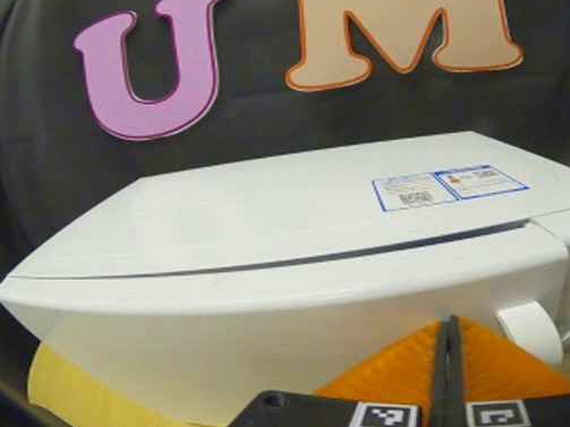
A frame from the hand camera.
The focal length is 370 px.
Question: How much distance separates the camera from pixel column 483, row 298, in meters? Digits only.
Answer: 0.122

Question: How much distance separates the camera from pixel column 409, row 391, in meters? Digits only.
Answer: 0.089

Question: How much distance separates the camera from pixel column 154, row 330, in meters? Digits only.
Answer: 0.153

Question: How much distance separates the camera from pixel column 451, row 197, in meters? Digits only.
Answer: 0.176

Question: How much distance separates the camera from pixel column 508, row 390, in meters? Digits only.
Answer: 0.078

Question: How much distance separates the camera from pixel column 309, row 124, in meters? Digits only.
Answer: 0.506

